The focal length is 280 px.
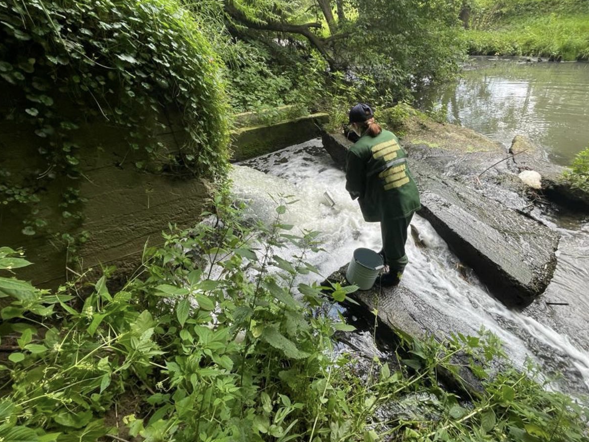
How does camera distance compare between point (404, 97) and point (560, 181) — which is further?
point (404, 97)

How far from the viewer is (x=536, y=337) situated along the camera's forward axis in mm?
2889

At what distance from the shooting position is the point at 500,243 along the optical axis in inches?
142

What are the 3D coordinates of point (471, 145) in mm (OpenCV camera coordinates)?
(3970, -1698, 6332)

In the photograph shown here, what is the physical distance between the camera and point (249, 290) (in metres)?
1.96

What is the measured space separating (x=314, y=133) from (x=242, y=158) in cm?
193

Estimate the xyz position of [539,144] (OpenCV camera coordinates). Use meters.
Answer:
(5.63, -1.75, 6.52)

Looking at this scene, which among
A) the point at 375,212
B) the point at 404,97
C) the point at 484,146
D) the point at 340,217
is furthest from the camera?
the point at 404,97

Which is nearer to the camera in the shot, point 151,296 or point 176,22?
point 151,296

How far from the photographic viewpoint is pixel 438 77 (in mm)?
10501

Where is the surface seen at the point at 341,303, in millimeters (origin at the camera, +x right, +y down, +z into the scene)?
(509, 888, 3029)

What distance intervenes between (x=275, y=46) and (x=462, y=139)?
238 inches

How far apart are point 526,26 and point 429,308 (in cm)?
2580

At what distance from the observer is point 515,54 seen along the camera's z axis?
16618 mm

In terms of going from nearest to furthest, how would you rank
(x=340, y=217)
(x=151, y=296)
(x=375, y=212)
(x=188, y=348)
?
(x=188, y=348), (x=151, y=296), (x=375, y=212), (x=340, y=217)

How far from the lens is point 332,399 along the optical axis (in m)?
1.64

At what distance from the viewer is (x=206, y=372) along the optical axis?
125 centimetres

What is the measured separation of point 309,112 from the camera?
686 centimetres

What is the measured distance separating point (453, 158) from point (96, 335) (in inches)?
254

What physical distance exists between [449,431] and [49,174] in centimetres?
335

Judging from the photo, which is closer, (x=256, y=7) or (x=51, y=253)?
(x=51, y=253)

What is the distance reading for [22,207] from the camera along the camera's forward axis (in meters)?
2.06

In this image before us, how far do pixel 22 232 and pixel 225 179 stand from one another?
186 cm
